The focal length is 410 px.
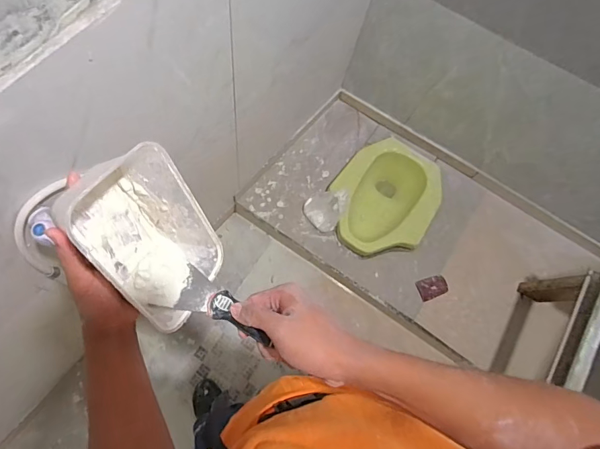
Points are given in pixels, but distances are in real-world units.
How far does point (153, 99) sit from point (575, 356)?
1.114 m

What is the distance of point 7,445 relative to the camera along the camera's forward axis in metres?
1.153

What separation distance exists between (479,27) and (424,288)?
31.53 inches

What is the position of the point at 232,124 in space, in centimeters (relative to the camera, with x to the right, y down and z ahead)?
(-17.7, -25.7, 103.0)

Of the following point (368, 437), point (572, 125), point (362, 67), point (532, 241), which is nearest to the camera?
point (368, 437)

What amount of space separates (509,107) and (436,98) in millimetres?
223

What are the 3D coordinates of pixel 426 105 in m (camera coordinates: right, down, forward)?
(0.424, -0.414, 1.477)

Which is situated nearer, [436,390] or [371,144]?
[436,390]

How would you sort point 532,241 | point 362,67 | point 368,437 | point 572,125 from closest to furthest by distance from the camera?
point 368,437
point 572,125
point 362,67
point 532,241

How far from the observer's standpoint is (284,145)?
1524 millimetres

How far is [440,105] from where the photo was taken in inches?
56.96

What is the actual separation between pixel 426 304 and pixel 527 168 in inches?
21.68

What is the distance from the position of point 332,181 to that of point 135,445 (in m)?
1.244

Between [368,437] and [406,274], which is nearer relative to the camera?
[368,437]

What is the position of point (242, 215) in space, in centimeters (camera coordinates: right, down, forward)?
(-21.9, -3.3, 149.4)

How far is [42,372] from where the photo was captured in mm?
915

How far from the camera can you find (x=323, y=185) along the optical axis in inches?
60.32

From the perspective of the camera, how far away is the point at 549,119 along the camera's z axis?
4.133ft

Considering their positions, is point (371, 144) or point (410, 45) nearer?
point (410, 45)

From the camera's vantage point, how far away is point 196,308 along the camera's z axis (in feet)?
1.375

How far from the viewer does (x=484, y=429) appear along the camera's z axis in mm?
367

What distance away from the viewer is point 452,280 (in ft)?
4.943

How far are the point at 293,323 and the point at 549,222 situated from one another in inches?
58.26
